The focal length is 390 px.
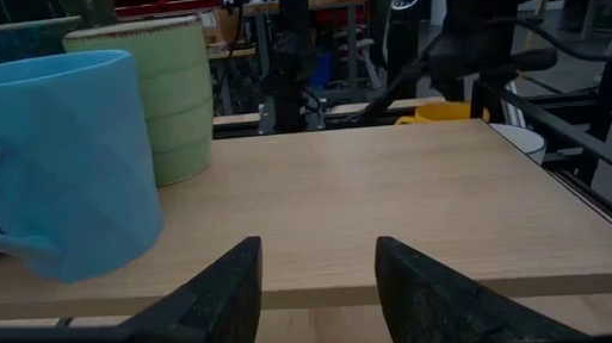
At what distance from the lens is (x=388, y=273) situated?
0.10 meters

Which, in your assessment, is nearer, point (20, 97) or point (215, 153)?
point (20, 97)

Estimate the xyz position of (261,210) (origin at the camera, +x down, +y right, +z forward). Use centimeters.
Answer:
(2.4, -2.7, 23.3)

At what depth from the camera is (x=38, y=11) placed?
408.5 cm

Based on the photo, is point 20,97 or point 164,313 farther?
point 20,97

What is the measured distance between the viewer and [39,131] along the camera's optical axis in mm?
147

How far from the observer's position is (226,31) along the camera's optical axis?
3.07m

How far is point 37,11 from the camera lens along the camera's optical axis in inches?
160.70

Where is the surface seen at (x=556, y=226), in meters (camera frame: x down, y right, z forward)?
(0.028, 0.126, 0.197)

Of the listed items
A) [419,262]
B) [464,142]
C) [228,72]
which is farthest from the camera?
[228,72]

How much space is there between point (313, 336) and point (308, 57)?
0.48 m

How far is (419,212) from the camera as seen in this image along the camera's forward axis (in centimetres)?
21.8

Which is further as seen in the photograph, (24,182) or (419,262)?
(24,182)

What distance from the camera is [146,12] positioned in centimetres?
328.2

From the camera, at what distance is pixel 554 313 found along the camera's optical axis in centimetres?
32.7

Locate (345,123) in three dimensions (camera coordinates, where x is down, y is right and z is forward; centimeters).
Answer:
(-9.3, 7.6, 76.2)

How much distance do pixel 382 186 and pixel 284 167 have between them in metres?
0.08

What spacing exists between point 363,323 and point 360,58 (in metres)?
3.10

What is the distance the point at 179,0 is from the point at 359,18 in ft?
4.93

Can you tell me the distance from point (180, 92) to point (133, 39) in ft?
0.13

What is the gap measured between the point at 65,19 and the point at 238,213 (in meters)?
0.17

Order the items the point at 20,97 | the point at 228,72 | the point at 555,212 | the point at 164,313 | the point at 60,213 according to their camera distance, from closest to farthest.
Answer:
the point at 164,313 < the point at 20,97 < the point at 60,213 < the point at 555,212 < the point at 228,72

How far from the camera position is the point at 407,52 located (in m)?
2.14
